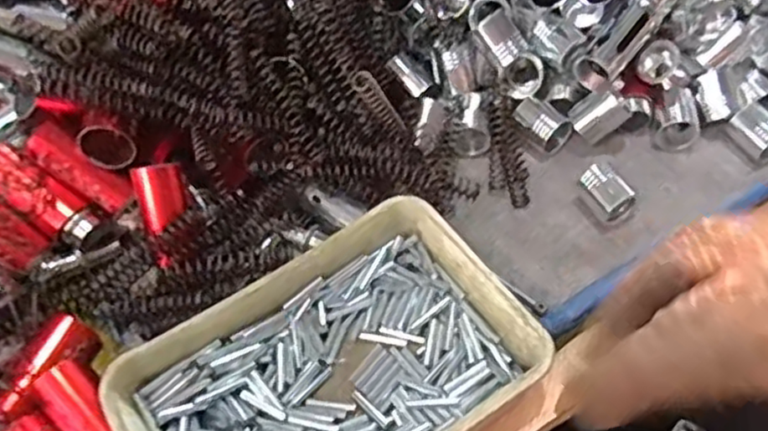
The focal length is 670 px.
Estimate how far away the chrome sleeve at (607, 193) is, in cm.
43.6
